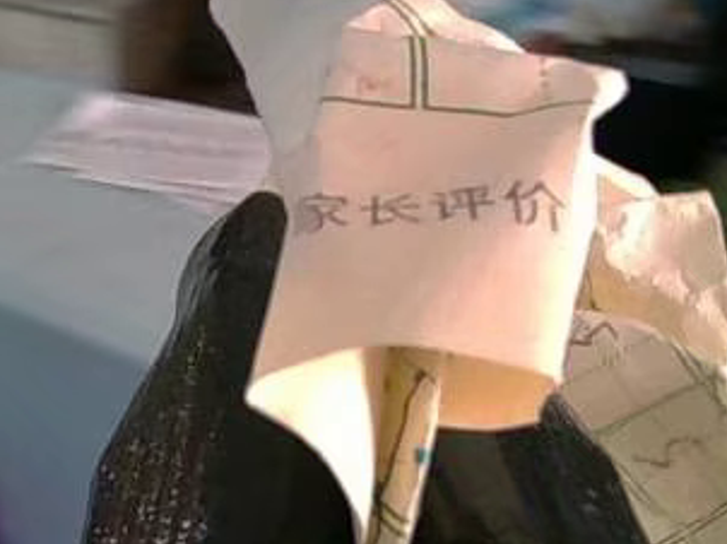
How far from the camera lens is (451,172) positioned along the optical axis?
0.067 m

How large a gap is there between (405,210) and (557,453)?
18mm

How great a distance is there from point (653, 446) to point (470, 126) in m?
0.050

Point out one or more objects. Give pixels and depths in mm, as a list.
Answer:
- crumpled white paper (429, 200): 66 mm

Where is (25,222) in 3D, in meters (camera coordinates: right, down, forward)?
(-0.325, -0.046, 0.912)

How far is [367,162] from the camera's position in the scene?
0.223 ft

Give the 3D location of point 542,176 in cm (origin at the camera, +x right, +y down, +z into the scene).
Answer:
(1.2, -0.6, 6.6)

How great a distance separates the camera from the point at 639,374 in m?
0.106

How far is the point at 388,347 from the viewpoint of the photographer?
64 millimetres

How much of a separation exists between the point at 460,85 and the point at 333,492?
0.099ft

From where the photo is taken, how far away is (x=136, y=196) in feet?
3.205

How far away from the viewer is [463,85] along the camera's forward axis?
0.234ft

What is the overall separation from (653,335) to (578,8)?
1.201 m

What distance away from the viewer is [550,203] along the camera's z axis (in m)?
0.065

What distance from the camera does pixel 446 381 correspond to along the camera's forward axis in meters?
0.064
